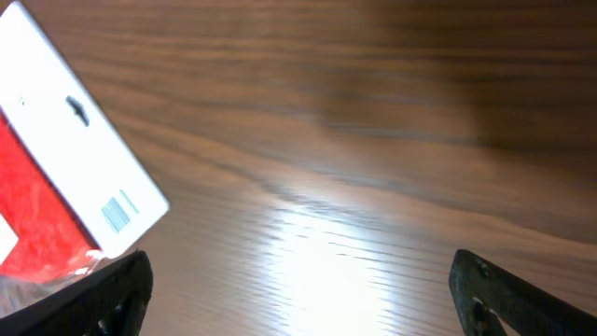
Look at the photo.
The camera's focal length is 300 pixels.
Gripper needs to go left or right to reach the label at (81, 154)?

Left

